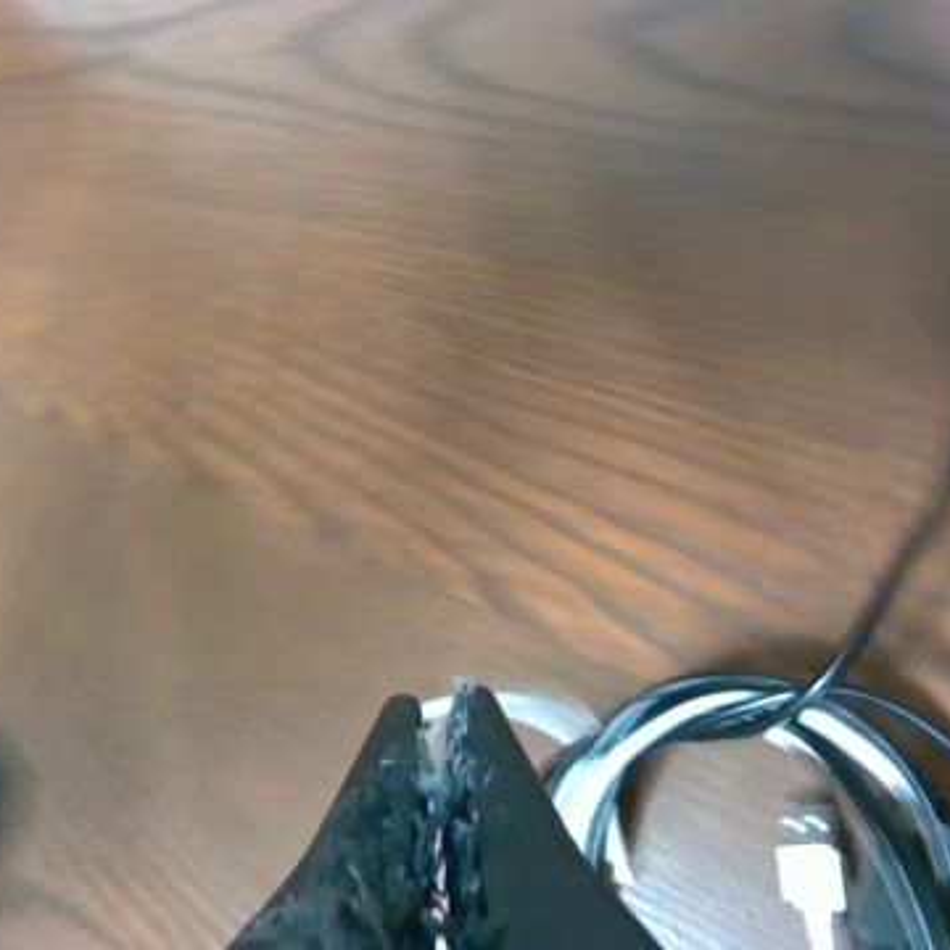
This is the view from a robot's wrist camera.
Q1. Find: distance between gripper tips and the small white connector at (808, 856). Measure in m. Roughly is fine. Digits only.
A1. 0.19

